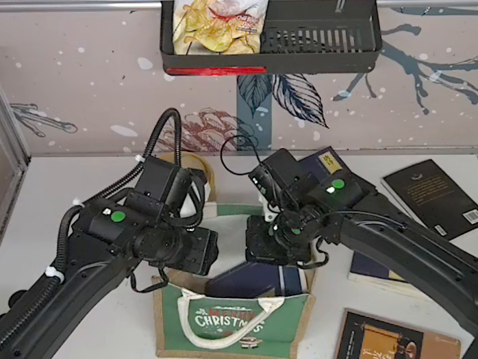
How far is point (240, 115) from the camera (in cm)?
120.6
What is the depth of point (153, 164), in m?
0.617
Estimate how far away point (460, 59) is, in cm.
108.7
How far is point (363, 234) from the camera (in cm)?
55.9
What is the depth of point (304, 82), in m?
1.146
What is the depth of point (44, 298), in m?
0.470
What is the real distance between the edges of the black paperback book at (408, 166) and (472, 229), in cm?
20.0
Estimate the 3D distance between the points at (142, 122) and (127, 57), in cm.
19.0
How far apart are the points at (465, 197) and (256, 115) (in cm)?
51.8
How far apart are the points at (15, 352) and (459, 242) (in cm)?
91.4
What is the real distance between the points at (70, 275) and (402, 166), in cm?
90.8
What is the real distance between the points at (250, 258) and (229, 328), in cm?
17.2
